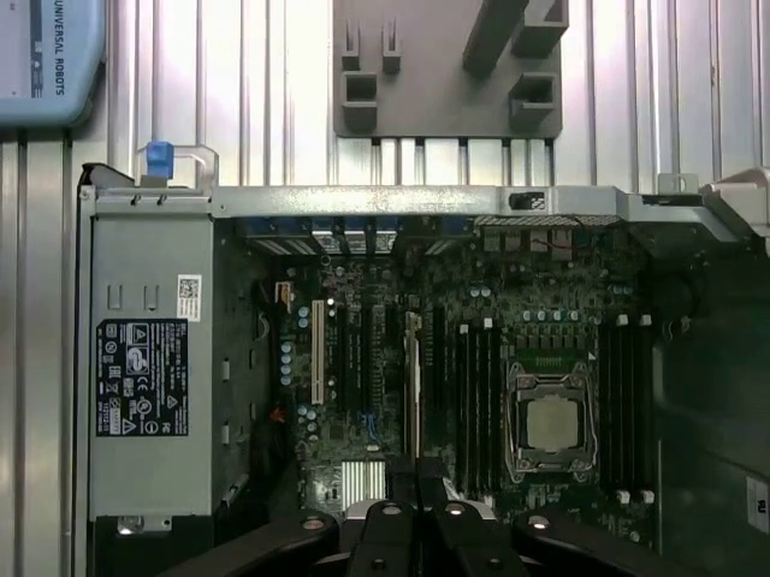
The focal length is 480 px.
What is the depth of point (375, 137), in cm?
43.1
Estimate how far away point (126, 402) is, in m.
0.257
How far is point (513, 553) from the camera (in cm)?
9.0
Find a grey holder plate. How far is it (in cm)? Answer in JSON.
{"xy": [402, 81], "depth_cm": 42.9}
